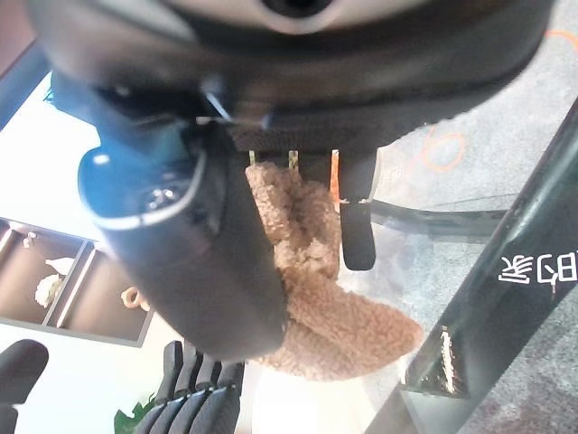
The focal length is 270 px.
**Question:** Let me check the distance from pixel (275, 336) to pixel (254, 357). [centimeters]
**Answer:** Close to 0.9 centimeters.

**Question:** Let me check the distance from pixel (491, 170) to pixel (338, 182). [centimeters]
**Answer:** Close to 25.9 centimeters.

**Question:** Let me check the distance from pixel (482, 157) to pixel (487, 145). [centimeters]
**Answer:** Close to 1.4 centimeters.

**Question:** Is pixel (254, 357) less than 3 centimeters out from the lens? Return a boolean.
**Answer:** false

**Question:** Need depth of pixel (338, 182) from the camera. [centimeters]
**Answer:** The camera is 12.2 centimeters from pixel (338, 182).

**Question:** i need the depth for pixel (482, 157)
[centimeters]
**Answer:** Close to 30.1 centimeters.

